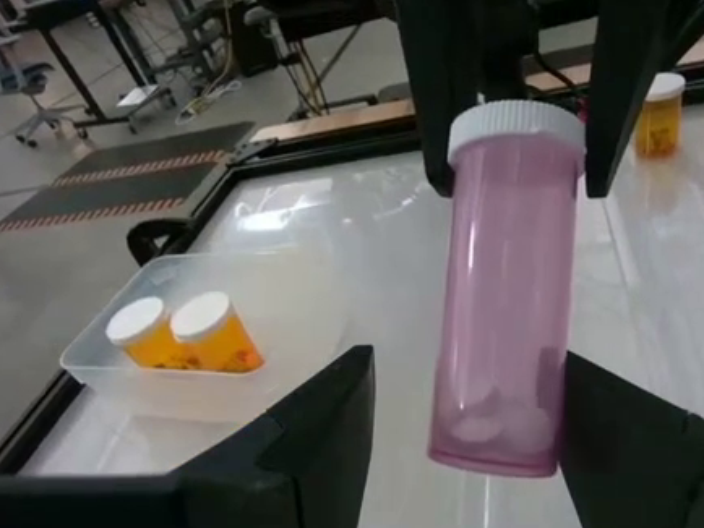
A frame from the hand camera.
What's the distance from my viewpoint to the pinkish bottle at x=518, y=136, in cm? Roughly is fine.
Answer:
The pinkish bottle at x=518, y=136 sits about 10 centimetres away.
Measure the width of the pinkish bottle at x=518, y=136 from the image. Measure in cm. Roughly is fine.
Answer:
Probably around 2 centimetres.
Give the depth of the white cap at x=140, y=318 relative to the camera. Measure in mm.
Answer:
I'd estimate 399 millimetres.
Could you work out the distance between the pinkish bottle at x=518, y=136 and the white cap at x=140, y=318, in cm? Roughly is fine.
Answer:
It comes to 38 centimetres.
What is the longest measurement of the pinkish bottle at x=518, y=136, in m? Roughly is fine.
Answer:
Roughly 0.07 metres.
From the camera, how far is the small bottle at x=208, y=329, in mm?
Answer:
Its depth is about 369 millimetres.
